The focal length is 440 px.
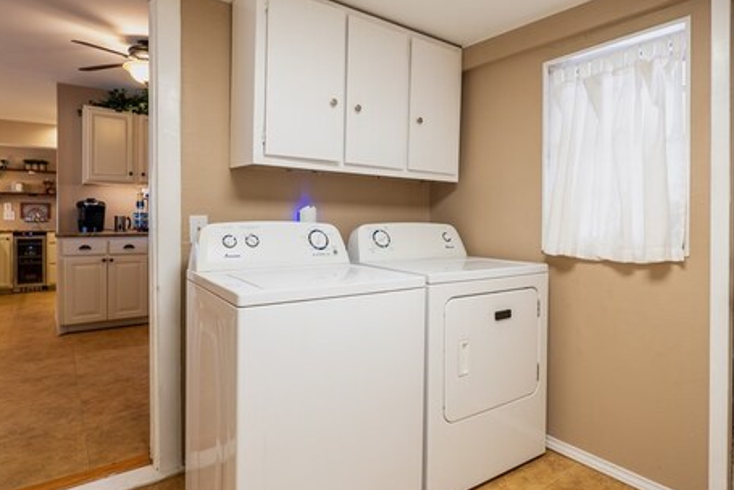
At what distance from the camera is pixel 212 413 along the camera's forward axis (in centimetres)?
159

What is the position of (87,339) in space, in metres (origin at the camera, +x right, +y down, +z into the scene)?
(-2.64, 0.89, 4.34)

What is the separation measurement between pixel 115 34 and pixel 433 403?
3406mm

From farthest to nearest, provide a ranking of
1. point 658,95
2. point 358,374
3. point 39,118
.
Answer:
point 39,118, point 658,95, point 358,374

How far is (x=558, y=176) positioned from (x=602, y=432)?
1265 mm

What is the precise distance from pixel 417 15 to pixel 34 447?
294 centimetres

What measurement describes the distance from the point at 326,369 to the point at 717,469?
160cm

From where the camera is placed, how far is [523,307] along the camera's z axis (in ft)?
6.96

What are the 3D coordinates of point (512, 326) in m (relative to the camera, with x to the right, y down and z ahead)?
(0.68, 0.38, 2.07)

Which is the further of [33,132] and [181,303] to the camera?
[33,132]

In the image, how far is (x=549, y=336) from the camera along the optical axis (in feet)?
7.70

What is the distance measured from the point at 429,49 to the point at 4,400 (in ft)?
11.2

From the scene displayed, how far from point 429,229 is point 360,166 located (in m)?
0.62

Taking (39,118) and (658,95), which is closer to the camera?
(658,95)

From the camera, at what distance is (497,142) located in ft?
8.37

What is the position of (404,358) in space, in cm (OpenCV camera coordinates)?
(14, 43, 170)

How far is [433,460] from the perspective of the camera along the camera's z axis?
72.0 inches

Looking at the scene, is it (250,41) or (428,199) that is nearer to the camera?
(250,41)

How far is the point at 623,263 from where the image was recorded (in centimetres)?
203

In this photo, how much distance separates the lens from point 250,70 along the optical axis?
1927 mm

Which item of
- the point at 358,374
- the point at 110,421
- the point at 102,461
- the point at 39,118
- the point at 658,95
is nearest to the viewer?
the point at 358,374

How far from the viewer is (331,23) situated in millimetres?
2054

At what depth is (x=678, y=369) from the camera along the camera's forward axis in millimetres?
1866
